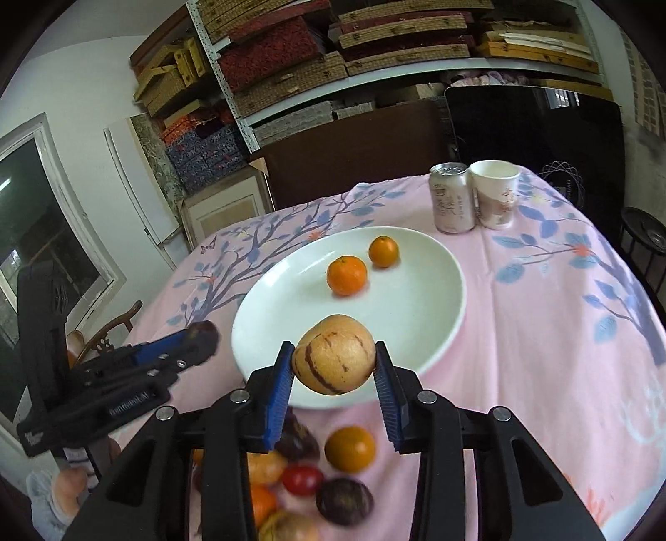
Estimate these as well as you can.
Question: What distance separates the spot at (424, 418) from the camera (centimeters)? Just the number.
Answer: 7.1

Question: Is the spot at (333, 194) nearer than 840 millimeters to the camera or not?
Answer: no

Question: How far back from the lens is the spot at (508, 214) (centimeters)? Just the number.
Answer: 28.6

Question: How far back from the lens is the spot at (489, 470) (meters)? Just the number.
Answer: 0.049

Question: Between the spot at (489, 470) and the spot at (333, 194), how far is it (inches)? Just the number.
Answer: 47.1

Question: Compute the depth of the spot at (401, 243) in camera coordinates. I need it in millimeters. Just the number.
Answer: 321

